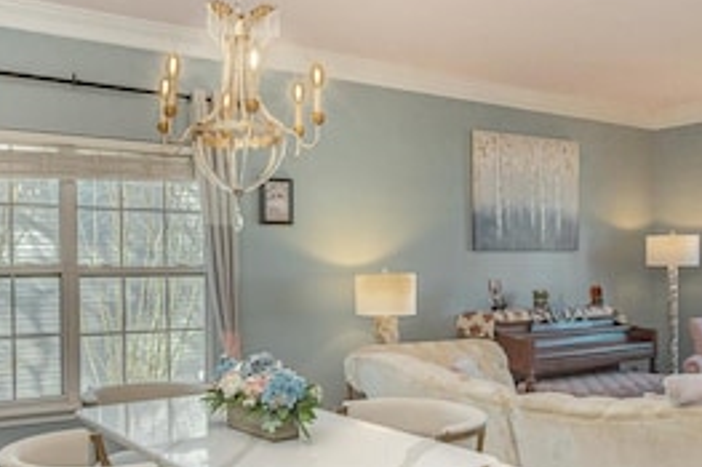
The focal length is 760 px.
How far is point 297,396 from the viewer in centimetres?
251

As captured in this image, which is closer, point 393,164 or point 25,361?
point 25,361

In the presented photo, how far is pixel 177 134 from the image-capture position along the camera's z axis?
4533mm

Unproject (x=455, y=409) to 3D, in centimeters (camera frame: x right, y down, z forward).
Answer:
(39, 69, 295)

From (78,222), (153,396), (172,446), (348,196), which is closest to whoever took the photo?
(172,446)

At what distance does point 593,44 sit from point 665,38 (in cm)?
42

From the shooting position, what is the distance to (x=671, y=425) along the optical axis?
2990 millimetres

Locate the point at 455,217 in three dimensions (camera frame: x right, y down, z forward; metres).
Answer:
(0.76, -0.10, 5.90)

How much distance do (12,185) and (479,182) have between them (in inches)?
138

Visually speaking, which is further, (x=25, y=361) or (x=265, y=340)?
(x=265, y=340)

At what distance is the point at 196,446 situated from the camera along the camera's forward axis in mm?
2398

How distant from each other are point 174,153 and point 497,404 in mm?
2312

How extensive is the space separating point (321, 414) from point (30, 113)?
2.35 m

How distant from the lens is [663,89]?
658 centimetres

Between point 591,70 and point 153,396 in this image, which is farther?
point 591,70

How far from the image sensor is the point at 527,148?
252 inches

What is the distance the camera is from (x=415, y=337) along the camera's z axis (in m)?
5.61

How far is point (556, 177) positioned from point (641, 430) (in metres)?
3.80

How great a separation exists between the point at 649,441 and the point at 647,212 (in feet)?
15.8

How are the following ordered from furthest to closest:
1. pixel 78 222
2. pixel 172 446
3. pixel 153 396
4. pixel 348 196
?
pixel 348 196
pixel 78 222
pixel 153 396
pixel 172 446

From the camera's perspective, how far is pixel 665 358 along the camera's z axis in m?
7.20

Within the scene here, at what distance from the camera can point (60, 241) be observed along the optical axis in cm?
409

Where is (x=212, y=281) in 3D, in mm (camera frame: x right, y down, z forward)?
(-854, 300, 4492)
